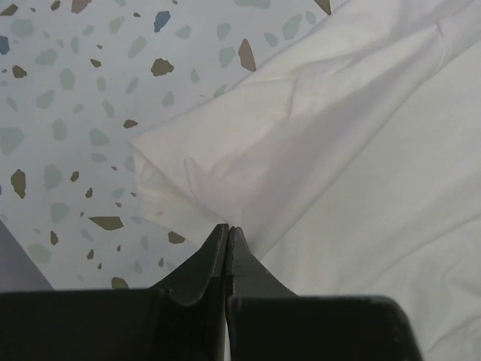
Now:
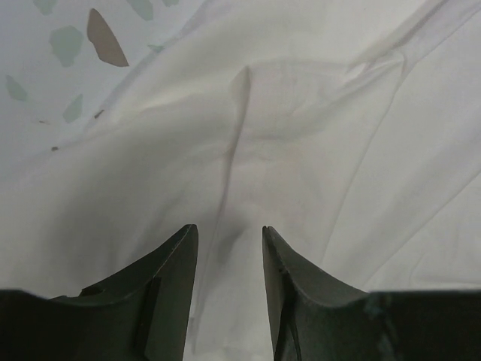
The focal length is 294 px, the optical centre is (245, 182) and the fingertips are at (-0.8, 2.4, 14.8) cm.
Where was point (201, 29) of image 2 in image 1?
[296, 45]
